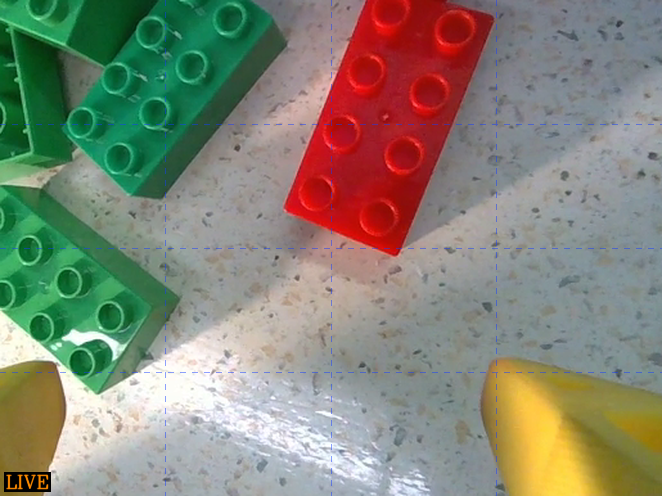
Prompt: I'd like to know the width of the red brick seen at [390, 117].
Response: Maybe 3.1 cm.

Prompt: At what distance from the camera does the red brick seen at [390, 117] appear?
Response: The depth is 12.4 cm.

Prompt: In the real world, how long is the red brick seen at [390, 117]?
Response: 6.1 cm, roughly.

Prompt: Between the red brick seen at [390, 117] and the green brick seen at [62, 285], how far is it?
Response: Estimated: 10.1 cm.

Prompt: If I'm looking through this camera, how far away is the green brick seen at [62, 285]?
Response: 14.3 cm.

